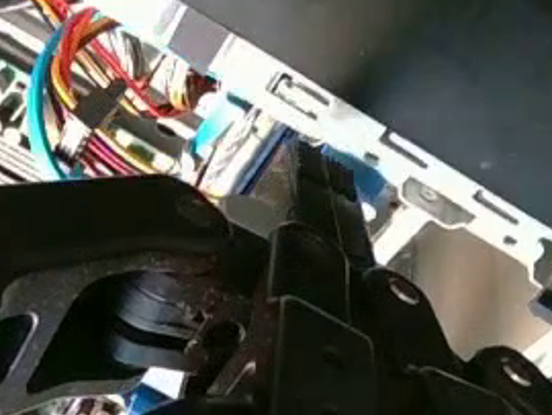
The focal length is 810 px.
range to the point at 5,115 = 0.358 m
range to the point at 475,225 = 0.181 m
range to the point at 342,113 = 0.156 m
